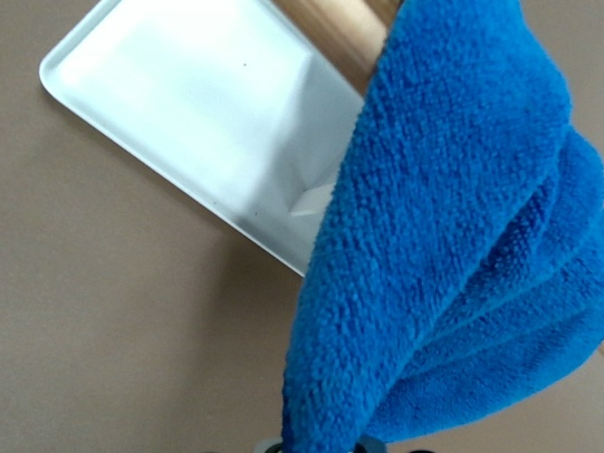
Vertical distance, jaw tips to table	7 centimetres
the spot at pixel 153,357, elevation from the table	0 centimetres
